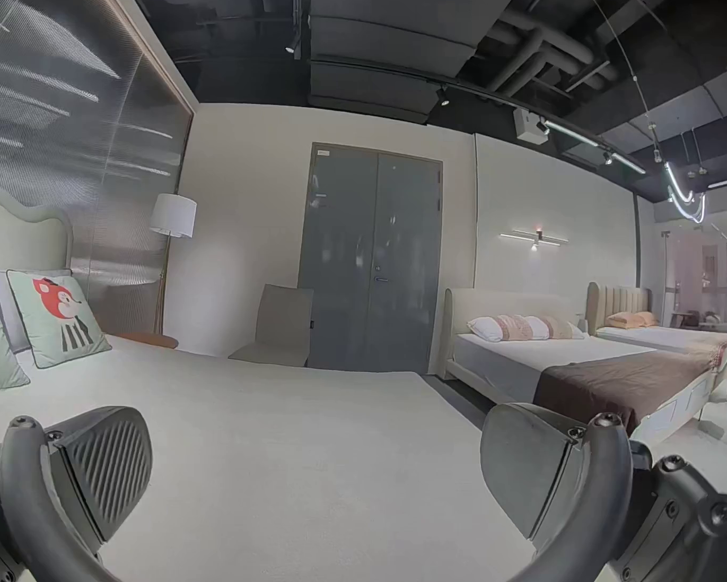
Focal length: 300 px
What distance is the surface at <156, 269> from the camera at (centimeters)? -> Looks like 237 centimeters.
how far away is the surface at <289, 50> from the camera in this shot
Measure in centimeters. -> That's 163 centimeters.
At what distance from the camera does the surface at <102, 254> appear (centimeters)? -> 154 centimeters.
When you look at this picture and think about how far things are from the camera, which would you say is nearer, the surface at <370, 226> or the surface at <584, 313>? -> That's the surface at <370, 226>.
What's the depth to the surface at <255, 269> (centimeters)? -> The depth is 279 centimeters.
